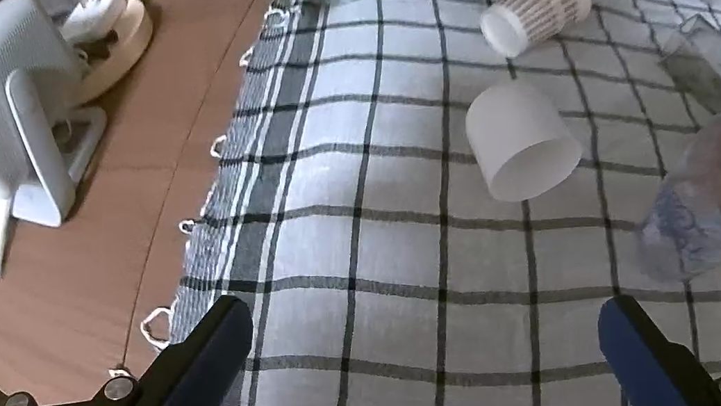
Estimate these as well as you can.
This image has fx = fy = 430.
> The checked cloth at (428, 382) is how far from the camera?
about 242 mm
> Does the white cup at (524, 147) fit in 40 mm of space side to side? Return a boolean.
false
